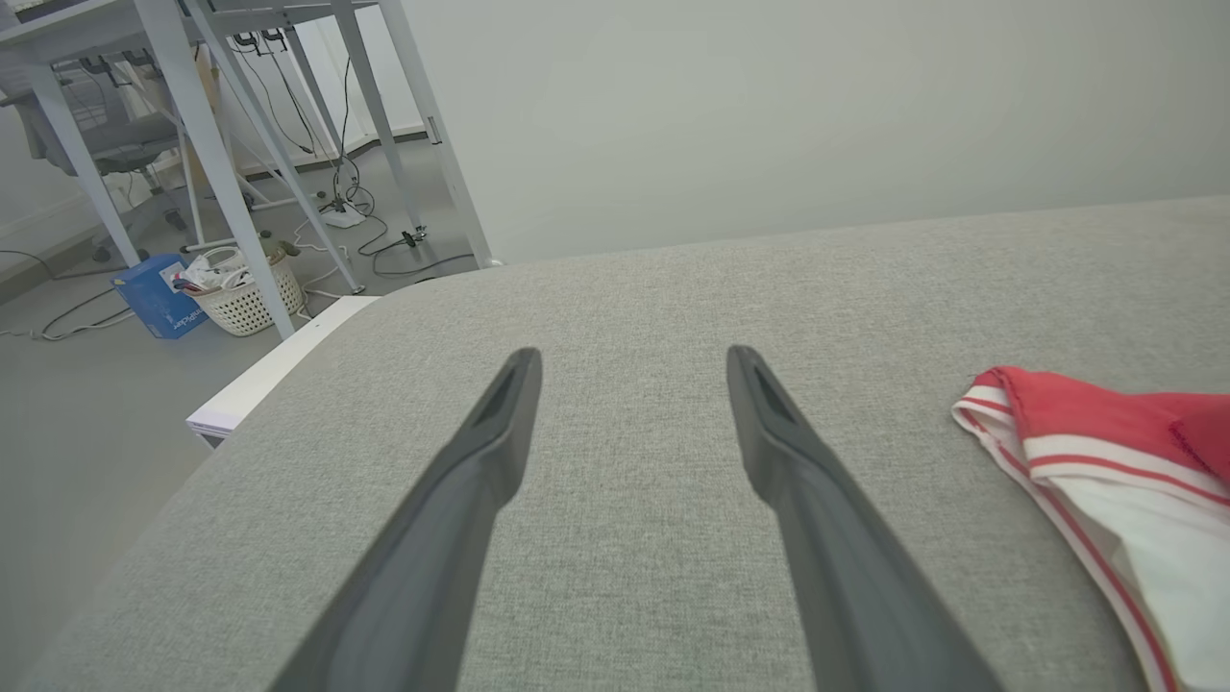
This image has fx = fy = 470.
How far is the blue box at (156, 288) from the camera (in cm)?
127.2
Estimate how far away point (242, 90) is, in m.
1.045
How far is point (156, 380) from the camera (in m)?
1.198
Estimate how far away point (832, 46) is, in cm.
48.7
